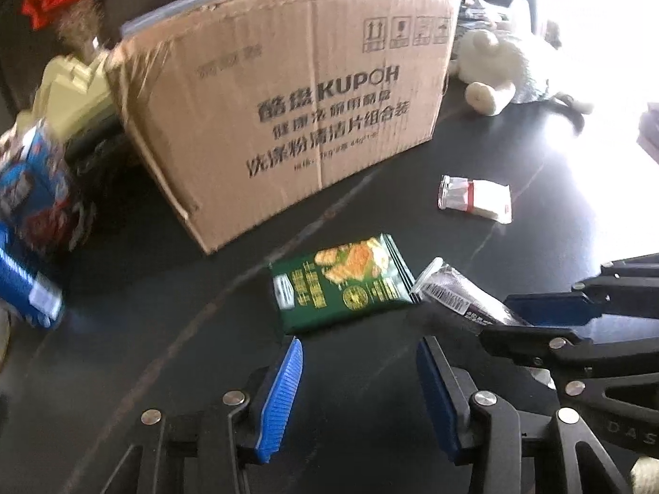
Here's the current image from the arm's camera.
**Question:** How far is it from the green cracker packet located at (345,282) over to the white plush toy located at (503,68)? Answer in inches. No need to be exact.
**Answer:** around 14 in

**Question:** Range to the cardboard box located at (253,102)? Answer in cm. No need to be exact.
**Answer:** around 13 cm

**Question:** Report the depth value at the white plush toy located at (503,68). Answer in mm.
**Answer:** around 288 mm

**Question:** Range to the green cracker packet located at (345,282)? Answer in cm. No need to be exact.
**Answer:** around 17 cm

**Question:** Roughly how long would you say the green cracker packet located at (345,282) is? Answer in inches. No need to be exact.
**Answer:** around 3 in

